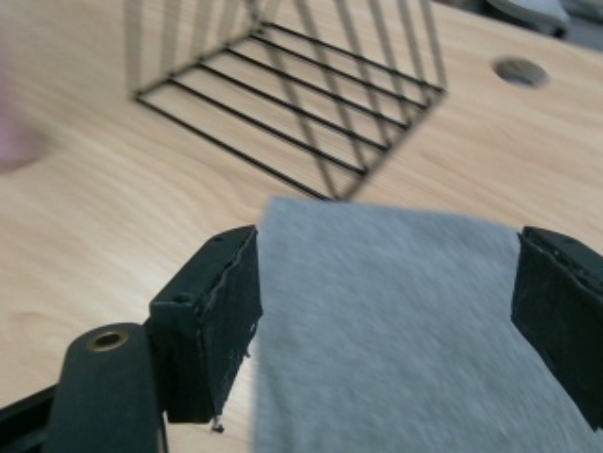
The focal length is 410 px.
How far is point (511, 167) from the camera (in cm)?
29.1
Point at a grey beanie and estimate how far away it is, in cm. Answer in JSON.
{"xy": [396, 321], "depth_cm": 20.8}
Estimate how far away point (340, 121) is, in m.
0.310
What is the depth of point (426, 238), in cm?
24.1
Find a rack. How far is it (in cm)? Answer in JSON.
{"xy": [300, 104], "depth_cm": 32.0}
